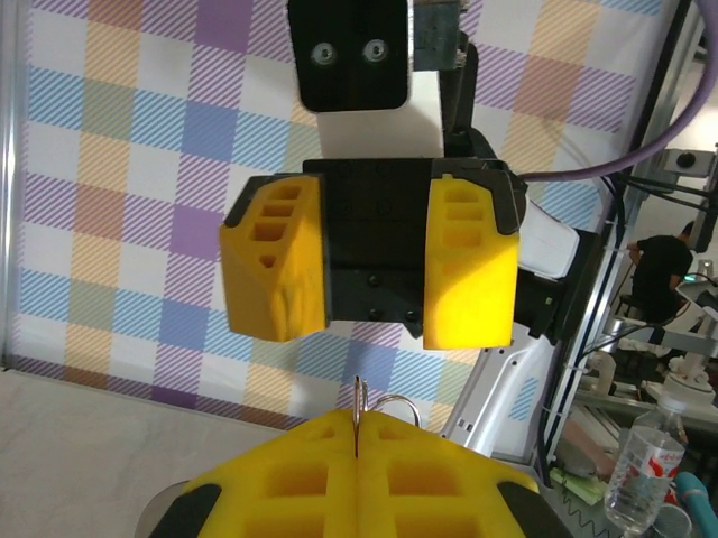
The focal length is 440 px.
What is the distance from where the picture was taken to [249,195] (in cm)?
14.6

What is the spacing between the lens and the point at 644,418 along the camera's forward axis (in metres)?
0.695

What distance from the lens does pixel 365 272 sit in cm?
17.9

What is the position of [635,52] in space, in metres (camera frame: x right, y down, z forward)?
(0.443, -0.342, 0.682)

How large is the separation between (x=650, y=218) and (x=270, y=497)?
0.825m

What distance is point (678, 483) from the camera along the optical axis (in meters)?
0.797

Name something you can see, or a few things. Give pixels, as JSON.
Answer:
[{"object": "thin shiny wire", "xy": [359, 406]}]

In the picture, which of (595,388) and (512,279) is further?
(595,388)

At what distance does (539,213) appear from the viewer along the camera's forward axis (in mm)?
395

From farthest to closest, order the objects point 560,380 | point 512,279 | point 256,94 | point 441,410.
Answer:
point 441,410 → point 560,380 → point 256,94 → point 512,279

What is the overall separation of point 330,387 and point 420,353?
180 mm

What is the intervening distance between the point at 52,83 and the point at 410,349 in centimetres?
76.4

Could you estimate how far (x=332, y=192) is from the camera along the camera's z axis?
173 mm

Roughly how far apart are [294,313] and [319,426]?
0.145 feet

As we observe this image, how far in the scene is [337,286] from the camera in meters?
0.183

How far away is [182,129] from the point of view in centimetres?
74.0

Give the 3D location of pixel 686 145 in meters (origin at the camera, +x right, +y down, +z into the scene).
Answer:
(0.530, -0.200, 0.693)

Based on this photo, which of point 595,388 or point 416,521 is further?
point 595,388
